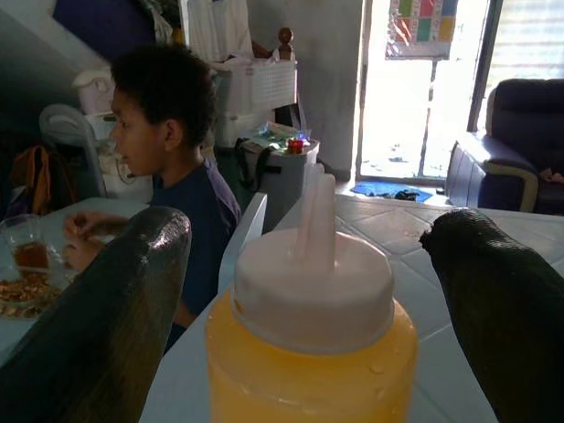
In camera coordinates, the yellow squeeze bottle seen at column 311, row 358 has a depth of 7.3 centimetres.
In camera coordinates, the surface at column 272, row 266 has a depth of 7.8 centimetres.
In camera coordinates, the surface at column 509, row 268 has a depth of 7.3 centimetres.
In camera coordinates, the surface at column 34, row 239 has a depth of 85.8 centimetres.
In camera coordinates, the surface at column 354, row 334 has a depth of 7.4 centimetres.
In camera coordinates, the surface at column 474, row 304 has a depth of 7.9 centimetres.
